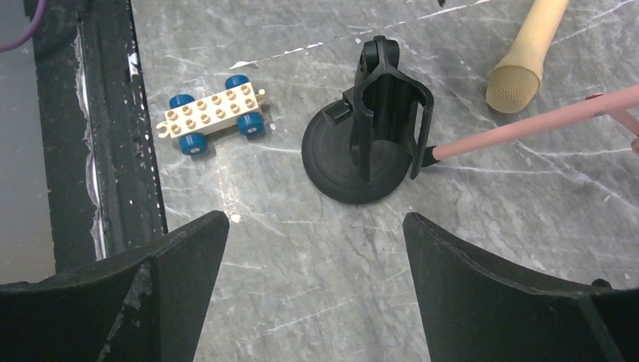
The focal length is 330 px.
Check: the black stand at column 342, row 165 lies to the left of the end effector? Answer: no
Forward gap along the gripper's axis between gripper tips and the yellow microphone at column 515, row 75 (centimeters)? Round it. Just the number. Answer: 20
Does the yellow microphone at column 515, row 75 lie on the left-hand or right-hand side of the gripper? Answer: right
